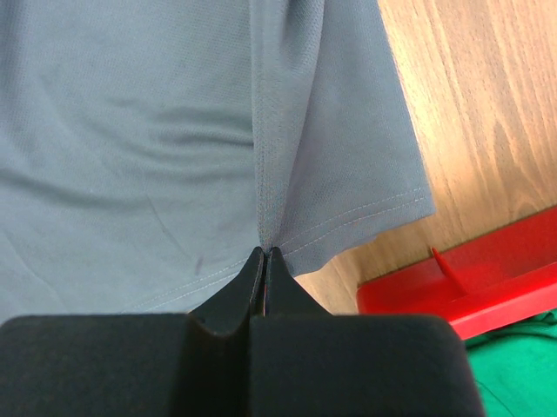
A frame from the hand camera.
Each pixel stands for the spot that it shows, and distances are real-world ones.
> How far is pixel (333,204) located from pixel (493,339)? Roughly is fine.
about 116 millimetres
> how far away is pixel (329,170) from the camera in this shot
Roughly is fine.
about 198 millimetres
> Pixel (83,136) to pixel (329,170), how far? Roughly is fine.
about 150 millimetres
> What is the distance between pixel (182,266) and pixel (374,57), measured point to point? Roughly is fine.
about 180 millimetres
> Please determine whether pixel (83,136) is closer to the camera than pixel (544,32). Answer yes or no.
no
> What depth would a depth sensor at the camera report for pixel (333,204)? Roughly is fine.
about 202 millimetres
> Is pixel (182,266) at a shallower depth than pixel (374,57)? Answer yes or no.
no
